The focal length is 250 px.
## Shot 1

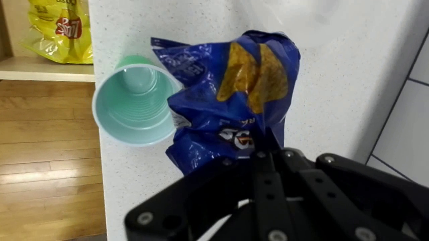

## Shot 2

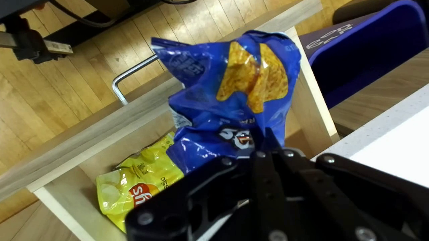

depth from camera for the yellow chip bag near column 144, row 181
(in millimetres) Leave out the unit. 361
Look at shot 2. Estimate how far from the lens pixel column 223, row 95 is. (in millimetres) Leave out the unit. 141
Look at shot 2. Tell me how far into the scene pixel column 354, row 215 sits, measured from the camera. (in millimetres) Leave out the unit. 78
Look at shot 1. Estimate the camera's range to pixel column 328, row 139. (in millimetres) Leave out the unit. 532
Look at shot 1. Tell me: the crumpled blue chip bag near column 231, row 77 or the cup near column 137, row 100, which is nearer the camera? crumpled blue chip bag
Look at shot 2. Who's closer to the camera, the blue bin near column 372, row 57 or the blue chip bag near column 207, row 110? blue chip bag
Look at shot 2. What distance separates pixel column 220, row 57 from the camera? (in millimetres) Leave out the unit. 128
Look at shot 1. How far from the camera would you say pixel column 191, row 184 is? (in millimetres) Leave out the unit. 104
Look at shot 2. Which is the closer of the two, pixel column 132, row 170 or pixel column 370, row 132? pixel column 370, row 132
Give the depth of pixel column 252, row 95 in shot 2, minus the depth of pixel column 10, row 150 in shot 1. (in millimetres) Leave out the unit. -1055
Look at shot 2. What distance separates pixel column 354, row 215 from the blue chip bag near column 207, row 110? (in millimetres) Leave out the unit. 94
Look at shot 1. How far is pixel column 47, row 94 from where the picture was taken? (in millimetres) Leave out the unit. 1125
